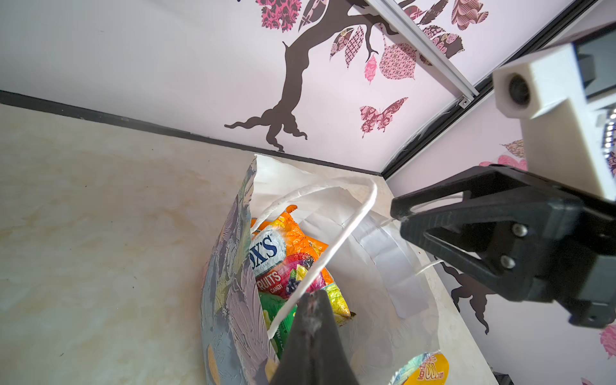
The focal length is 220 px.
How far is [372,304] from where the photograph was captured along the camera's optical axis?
0.280m

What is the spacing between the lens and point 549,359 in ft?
1.946

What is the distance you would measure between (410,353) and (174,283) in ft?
1.077

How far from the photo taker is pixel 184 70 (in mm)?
431

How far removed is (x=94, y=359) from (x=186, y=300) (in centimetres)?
10.1

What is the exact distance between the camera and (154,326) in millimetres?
290

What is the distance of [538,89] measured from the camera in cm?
12.0

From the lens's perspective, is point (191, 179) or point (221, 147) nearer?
point (191, 179)

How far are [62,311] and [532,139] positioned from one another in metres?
0.490

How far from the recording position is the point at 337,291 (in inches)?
8.92

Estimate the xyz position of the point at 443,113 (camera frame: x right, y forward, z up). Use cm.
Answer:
(50.8, 83.1, 25.3)

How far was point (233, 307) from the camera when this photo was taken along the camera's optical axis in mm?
159

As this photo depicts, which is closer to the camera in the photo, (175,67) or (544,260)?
(544,260)

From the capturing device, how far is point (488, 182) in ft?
0.543

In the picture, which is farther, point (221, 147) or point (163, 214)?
point (221, 147)

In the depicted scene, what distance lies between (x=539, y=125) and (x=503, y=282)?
9.8 cm

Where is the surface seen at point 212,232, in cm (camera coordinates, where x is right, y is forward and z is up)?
(-18.8, 40.5, -8.6)

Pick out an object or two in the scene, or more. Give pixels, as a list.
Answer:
- cord handle [328, 256]
